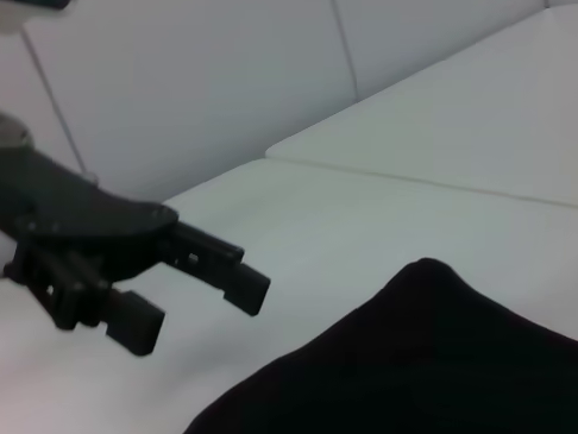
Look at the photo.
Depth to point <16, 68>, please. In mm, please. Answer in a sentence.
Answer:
The z-distance from the camera to point <16, 68> is 770mm.
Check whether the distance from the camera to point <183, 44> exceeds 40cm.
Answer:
Yep.
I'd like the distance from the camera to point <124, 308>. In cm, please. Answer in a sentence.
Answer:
The camera sees point <124, 308> at a depth of 34.1cm.
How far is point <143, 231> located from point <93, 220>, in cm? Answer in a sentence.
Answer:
From point <143, 231> to point <93, 220> it is 2.6cm.
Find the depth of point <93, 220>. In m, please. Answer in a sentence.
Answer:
The camera is separated from point <93, 220> by 0.379m.
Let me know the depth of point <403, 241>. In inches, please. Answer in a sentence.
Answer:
The distance between the lens and point <403, 241> is 22.0in.
